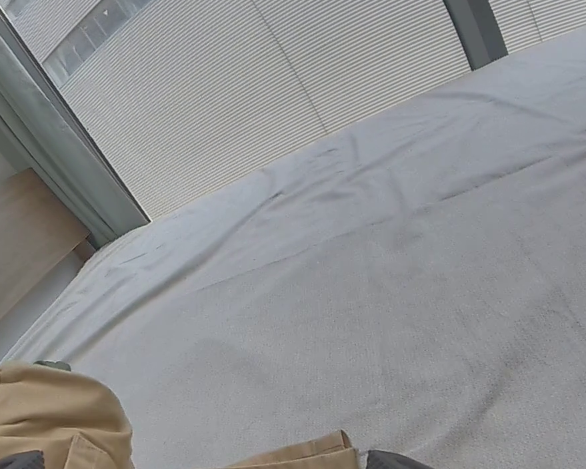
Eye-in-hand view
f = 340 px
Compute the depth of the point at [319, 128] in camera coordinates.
Around 1.214 m
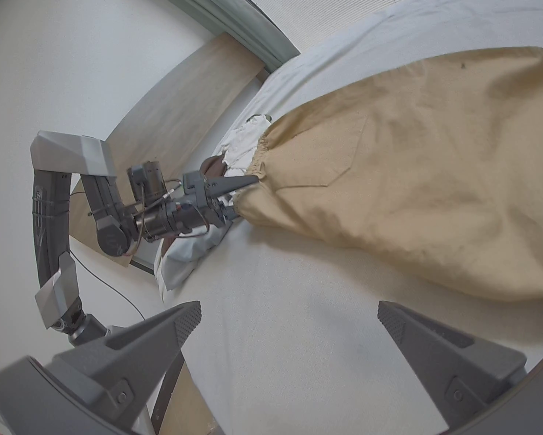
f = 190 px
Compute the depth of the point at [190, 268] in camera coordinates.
Around 0.421 m
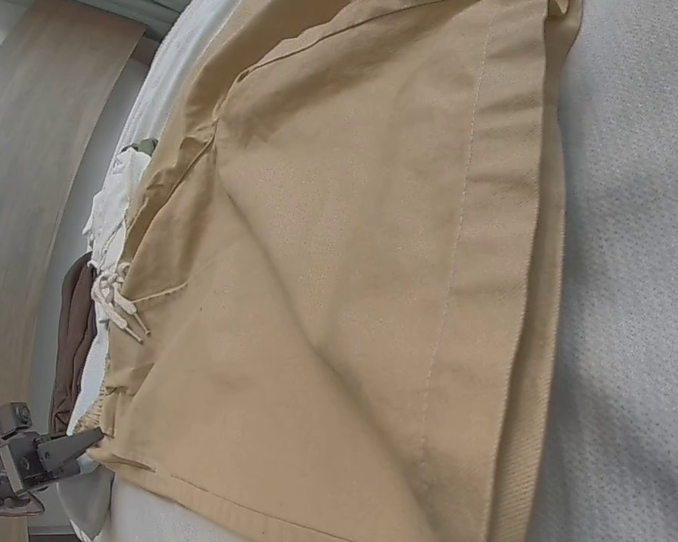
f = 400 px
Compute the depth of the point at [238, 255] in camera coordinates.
Around 0.247 m
